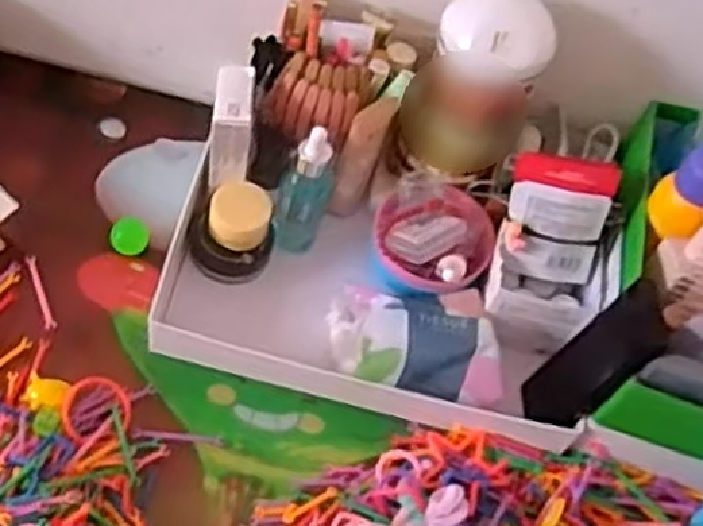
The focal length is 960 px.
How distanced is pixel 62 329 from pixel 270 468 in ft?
0.58

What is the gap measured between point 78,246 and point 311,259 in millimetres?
175

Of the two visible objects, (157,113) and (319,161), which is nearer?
(319,161)

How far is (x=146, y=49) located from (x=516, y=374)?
0.38m

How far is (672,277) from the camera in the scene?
651 mm

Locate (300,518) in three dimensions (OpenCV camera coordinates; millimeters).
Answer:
(-34, 167, 629)

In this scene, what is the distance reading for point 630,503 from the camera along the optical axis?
672mm

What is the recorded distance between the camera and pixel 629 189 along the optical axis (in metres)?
0.70

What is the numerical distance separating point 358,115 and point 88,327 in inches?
9.55

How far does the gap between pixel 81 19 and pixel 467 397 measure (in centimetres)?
42.5

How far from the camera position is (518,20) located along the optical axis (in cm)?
63.1

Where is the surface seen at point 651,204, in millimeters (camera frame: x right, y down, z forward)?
(195, -39, 670)

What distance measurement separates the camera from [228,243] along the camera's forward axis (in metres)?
0.69

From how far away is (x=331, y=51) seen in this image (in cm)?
66.4

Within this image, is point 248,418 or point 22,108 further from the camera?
point 22,108

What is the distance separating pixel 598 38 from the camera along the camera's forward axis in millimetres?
714

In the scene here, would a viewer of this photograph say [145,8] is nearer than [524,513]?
No

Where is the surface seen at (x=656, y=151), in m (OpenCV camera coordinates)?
(0.207, -0.076, 0.698)

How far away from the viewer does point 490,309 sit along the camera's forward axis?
69.0cm

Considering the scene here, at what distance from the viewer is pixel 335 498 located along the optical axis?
63.8cm

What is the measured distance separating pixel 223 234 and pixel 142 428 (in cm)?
15.0
